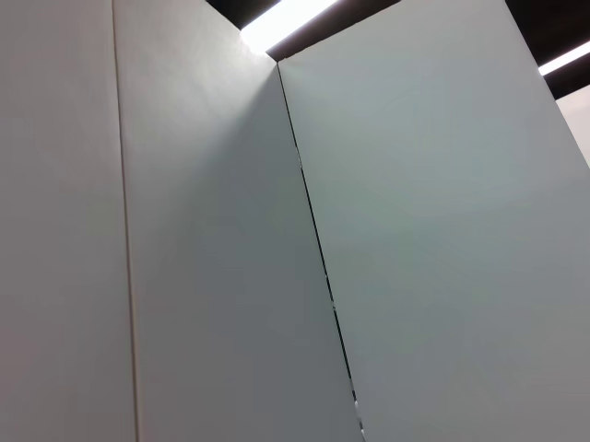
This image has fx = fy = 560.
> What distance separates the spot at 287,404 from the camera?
66.6 centimetres
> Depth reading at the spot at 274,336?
70.2 centimetres
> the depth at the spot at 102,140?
57.1 centimetres
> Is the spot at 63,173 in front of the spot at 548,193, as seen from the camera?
Yes
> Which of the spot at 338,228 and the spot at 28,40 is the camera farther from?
The spot at 338,228
